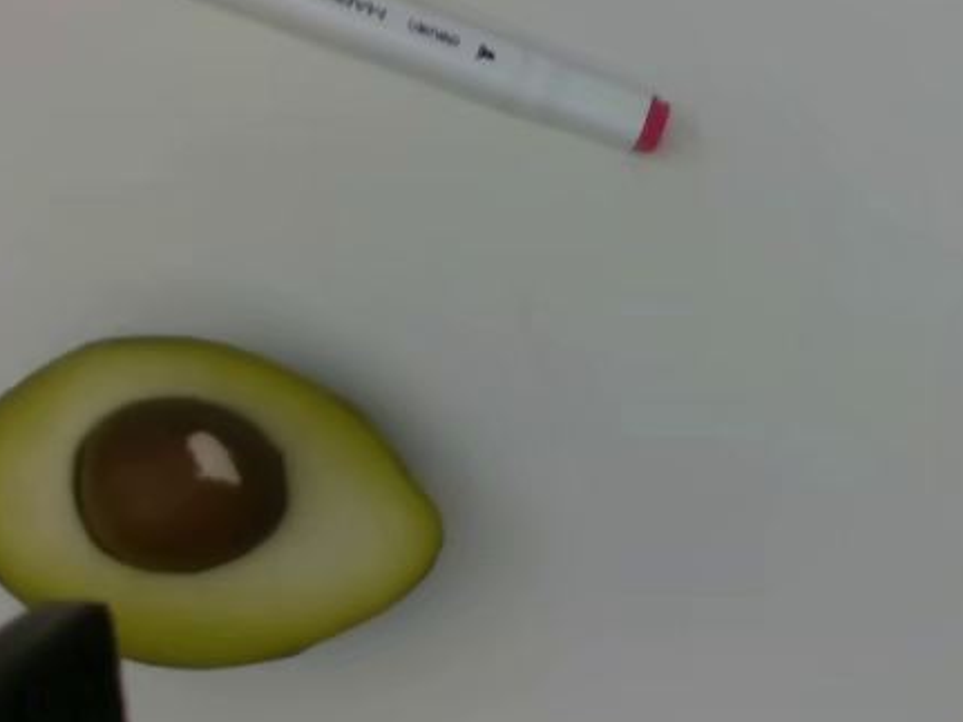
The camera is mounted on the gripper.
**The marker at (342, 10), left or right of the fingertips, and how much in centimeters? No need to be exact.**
7 cm left

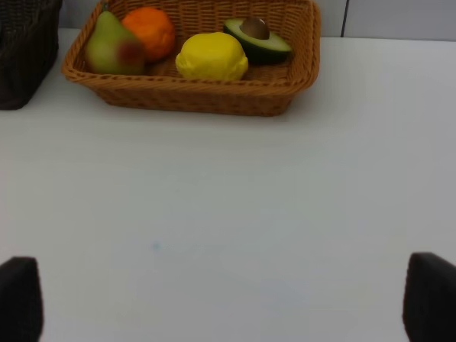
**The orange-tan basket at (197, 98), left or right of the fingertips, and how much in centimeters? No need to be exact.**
2 cm left

